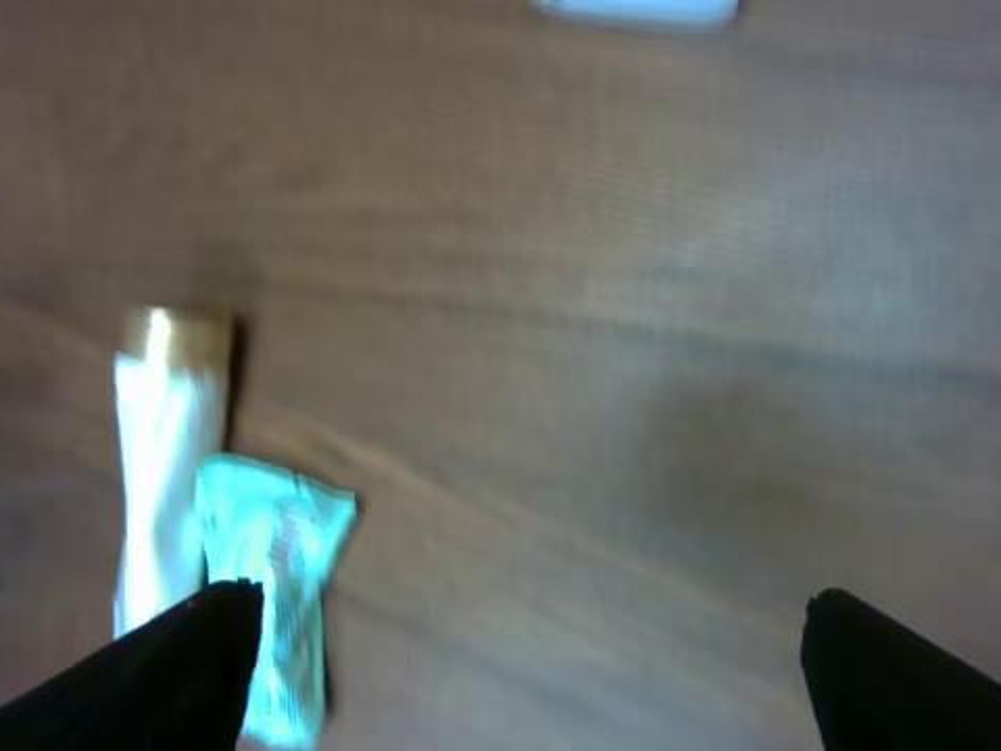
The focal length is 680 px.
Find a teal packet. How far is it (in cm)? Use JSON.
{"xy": [276, 518], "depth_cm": 31.5}
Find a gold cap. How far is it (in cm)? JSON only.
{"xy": [178, 336], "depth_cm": 30.8}
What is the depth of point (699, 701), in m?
0.282
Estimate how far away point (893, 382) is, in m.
0.255
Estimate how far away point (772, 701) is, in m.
0.273
